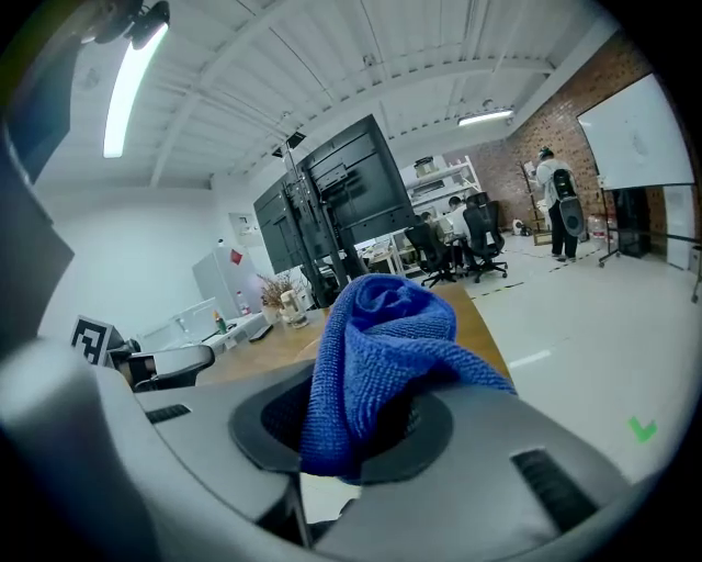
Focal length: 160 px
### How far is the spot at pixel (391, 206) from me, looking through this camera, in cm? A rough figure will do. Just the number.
80

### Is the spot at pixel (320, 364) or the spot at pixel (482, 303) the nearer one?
spot at pixel (320, 364)

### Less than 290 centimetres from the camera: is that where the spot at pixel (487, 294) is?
Yes.

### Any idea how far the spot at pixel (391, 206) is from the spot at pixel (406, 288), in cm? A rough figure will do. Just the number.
80

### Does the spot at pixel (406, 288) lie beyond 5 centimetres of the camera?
Yes.

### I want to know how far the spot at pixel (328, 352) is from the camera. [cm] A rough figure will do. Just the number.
8

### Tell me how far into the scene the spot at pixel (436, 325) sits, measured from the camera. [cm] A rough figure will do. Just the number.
9

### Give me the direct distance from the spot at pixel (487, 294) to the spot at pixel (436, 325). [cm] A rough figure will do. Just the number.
212

